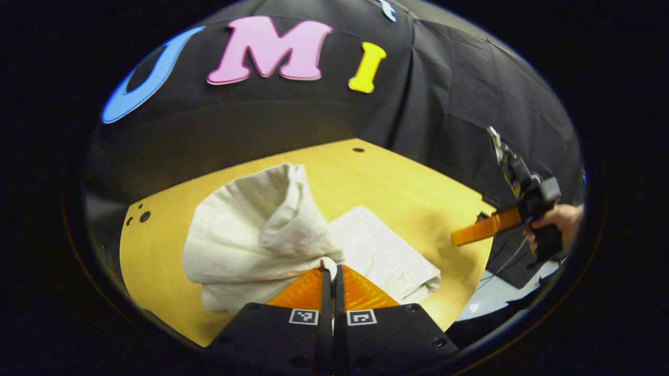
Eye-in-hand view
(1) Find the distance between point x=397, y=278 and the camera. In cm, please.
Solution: Roughly 17.0cm.
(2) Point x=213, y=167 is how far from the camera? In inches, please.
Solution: Roughly 17.3in.
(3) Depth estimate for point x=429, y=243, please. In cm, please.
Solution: Roughly 27.2cm.
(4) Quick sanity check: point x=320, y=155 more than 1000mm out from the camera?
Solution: Nope.
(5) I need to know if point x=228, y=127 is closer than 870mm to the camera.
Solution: Yep.
